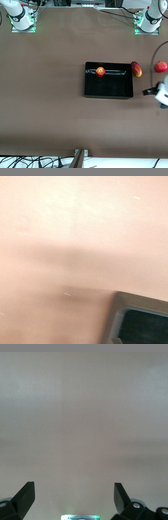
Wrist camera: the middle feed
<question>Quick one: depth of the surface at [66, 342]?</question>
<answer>0.399 m</answer>
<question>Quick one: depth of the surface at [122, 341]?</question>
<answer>0.401 m</answer>
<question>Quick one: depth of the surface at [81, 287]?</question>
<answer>0.380 m</answer>
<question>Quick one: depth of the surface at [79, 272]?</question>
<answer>0.374 m</answer>
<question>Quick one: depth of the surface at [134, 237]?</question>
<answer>0.367 m</answer>
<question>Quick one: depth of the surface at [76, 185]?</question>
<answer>0.346 m</answer>
